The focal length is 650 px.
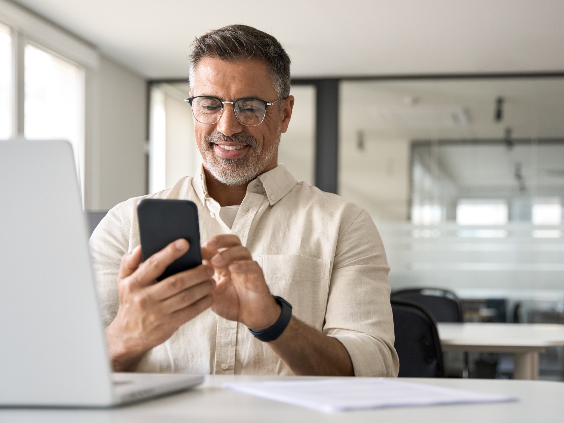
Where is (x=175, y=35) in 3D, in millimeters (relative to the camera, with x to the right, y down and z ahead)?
(-743, -1235, 4612)

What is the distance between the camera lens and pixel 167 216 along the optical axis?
864mm

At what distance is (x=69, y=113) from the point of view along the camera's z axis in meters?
4.83

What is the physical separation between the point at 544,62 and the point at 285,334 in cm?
462

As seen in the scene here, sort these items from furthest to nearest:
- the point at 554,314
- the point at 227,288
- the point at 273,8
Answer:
the point at 554,314 > the point at 273,8 > the point at 227,288

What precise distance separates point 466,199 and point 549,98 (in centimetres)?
106

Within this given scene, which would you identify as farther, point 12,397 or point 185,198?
point 185,198

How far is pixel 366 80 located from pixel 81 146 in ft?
7.87

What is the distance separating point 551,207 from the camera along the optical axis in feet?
17.0

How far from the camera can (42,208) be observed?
0.67 metres

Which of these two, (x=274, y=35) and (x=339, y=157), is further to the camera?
(x=339, y=157)

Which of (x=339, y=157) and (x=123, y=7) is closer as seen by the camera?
(x=123, y=7)

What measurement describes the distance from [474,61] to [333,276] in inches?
163

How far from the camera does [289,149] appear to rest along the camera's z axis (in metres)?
5.66

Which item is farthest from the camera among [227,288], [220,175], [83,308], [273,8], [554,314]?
[554,314]

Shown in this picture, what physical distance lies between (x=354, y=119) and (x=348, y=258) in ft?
14.2

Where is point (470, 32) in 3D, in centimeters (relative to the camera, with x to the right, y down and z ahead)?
(127, -121, 437)

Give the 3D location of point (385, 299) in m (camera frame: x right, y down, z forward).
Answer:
(0.21, 0.18, 1.33)

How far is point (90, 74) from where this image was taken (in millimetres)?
5028

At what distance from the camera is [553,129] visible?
5188 mm

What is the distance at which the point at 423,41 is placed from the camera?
4.60 meters

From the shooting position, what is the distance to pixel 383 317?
130 cm

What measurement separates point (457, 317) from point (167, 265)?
3020mm
